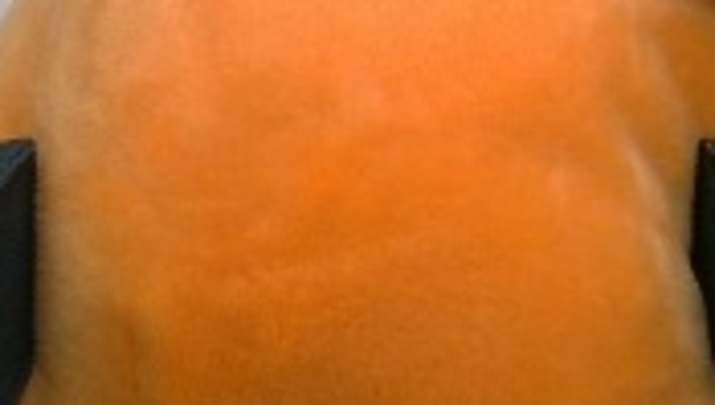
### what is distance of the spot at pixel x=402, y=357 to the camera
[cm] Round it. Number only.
8

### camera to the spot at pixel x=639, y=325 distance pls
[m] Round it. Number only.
0.08

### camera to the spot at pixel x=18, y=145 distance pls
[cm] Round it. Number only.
9

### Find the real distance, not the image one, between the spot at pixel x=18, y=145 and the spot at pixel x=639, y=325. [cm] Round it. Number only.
6

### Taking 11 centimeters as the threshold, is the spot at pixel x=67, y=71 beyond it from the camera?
no

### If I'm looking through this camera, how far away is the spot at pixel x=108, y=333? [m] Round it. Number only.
0.08

